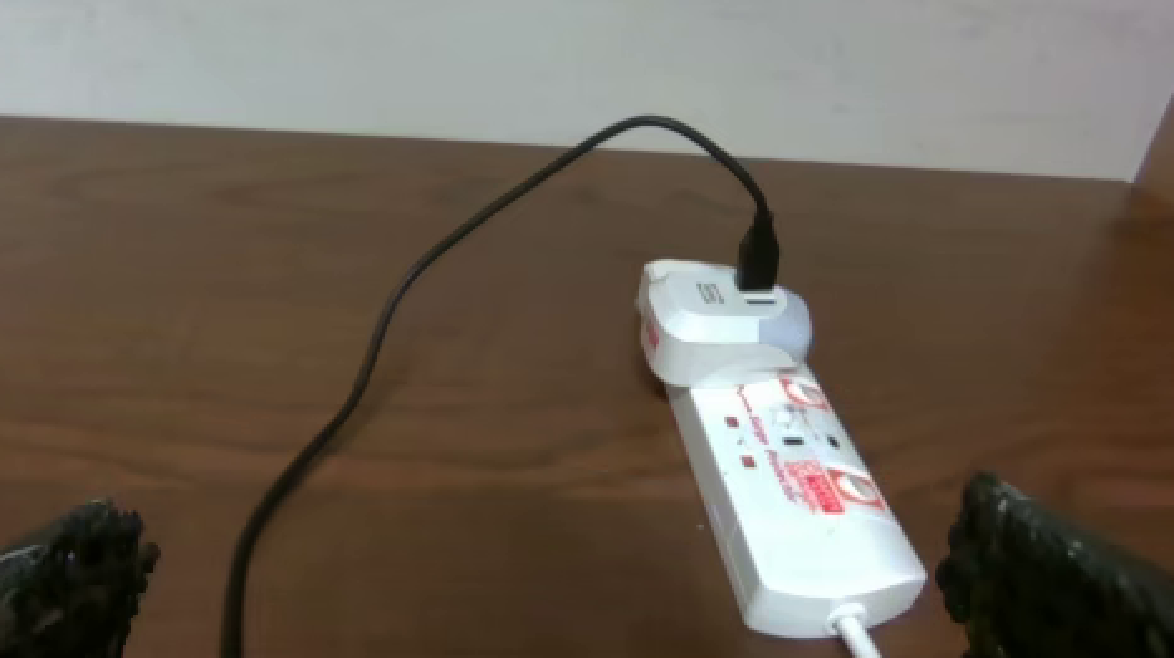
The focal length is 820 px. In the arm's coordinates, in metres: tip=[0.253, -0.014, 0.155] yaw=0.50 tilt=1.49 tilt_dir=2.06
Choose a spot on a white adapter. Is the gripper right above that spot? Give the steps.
White adapter: pixel (715, 312)
Going straight down, the gripper lands: below the image
Gap right in the image ~ 0.088 m
Gap up in the image ~ 0.224 m
Image right, in the arm's axes = (cos(yaw), sin(yaw)) = (cos(0.50), sin(0.50)) = (0.878, 0.479)
Image up, in the arm's axes = (-sin(yaw), cos(yaw)) = (-0.479, 0.878)
Move = gap right * image right + gap up * image up = 0.088 * (0.878, 0.479) + 0.224 * (-0.479, 0.878) = (-0.030, 0.239) m
Goal = tip + move = (0.253, -0.014) + (-0.030, 0.239) = (0.223, 0.225) m
Distance to move = sqrt((-0.030)**2 + 0.239**2) = 0.241 m
Lined up (within 0.02 m)? 0.241 >= 0.02, so no
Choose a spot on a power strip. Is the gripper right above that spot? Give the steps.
Power strip: pixel (805, 488)
Going straight down, the gripper lands: below the image
Gap right in the image ~ 0.113 m
Gap up in the image ~ 0.154 m
Image right, in the arm's axes = (cos(yaw), sin(yaw)) = (cos(0.50), sin(0.50)) = (0.878, 0.479)
Image up, in the arm's axes = (-sin(yaw), cos(yaw)) = (-0.479, 0.878)
Move = gap right * image right + gap up * image up = 0.113 * (0.878, 0.479) + 0.154 * (-0.479, 0.878) = (0.025, 0.189) m
Goal = tip + move = (0.253, -0.014) + (0.025, 0.189) = (0.278, 0.175) m
Distance to move = sqrt(0.025**2 + 0.189**2) = 0.191 m
Lined up (within 0.02 m)? 0.191 >= 0.02, so no
